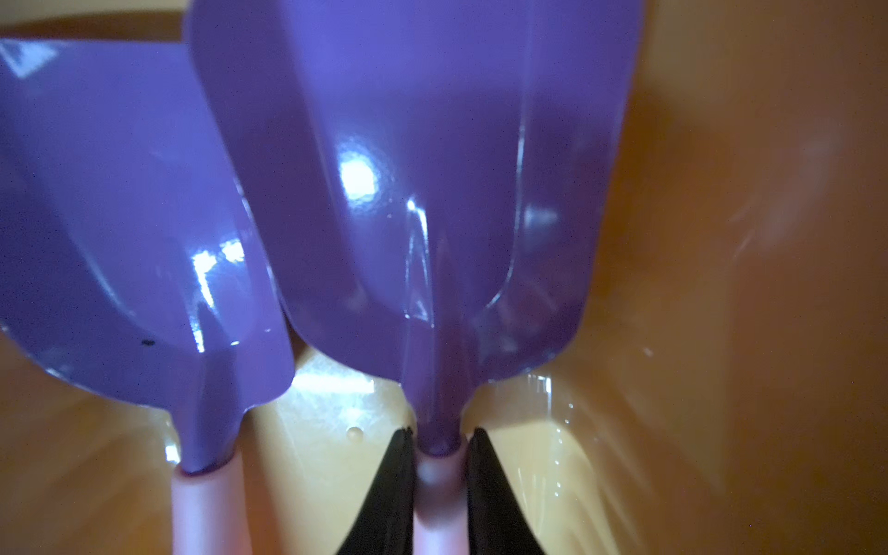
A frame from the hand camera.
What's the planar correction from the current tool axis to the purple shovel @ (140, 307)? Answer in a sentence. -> The gripper should go 0.084 meters left and 0.041 meters up.
